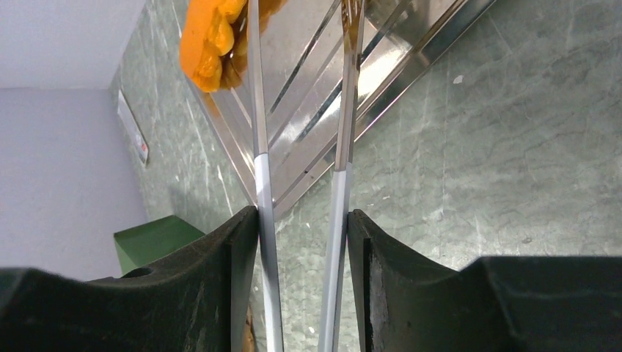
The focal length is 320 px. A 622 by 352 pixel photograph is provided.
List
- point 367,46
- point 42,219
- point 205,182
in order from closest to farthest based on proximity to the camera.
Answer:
point 367,46 → point 205,182 → point 42,219

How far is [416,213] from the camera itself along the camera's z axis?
8.61 inches

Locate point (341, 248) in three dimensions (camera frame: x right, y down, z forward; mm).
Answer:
(11, 32, 137)

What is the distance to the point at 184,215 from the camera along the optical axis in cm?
59.0

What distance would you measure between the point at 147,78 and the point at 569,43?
0.597 metres

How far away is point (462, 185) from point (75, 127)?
892 mm

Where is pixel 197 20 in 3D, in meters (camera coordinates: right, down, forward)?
(-0.118, -0.153, 0.314)

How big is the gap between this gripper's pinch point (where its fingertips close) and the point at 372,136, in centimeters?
10.4

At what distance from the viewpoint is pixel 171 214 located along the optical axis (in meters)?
0.647

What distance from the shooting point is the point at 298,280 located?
1.154 ft

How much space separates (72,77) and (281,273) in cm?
67.7

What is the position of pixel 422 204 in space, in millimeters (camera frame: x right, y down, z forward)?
(71, 20, 213)

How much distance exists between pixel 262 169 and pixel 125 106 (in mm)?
703

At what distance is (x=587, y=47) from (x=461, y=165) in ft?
0.256

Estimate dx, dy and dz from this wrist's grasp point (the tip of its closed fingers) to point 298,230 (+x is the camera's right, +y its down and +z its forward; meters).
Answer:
(-0.013, 0.039, 0.178)

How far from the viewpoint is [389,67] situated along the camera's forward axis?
205 millimetres

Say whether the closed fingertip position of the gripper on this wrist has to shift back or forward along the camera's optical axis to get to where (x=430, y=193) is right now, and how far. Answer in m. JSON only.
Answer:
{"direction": "forward", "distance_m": 0.058}

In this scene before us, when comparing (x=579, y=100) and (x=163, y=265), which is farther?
(x=579, y=100)

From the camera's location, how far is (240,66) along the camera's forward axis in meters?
0.331

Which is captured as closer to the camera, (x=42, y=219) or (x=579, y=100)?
(x=579, y=100)

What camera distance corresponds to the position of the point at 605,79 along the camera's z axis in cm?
13.4

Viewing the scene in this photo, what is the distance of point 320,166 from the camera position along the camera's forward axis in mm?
272

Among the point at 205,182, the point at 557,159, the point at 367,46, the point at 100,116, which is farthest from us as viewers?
the point at 100,116

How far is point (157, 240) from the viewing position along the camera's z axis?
52.4 cm

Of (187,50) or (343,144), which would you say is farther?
(187,50)

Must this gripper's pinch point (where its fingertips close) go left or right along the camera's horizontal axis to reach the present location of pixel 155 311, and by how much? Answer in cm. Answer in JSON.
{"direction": "left", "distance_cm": 2.2}

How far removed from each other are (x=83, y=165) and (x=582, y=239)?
928 millimetres
